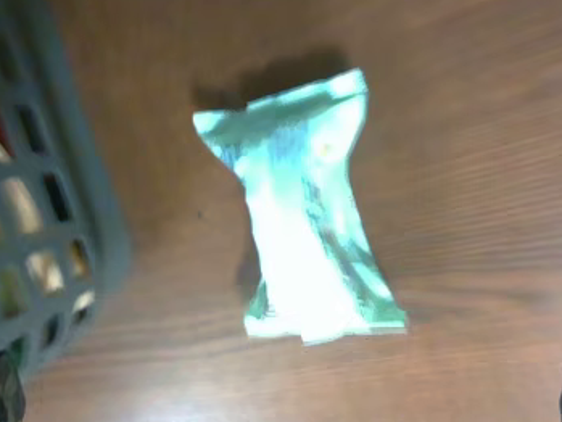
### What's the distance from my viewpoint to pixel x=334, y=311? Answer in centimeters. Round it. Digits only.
23

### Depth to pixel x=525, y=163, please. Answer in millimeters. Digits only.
222

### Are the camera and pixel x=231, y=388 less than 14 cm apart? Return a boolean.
False

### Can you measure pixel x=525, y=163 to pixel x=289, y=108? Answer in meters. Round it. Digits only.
0.11

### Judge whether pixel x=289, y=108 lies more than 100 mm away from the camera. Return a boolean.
True

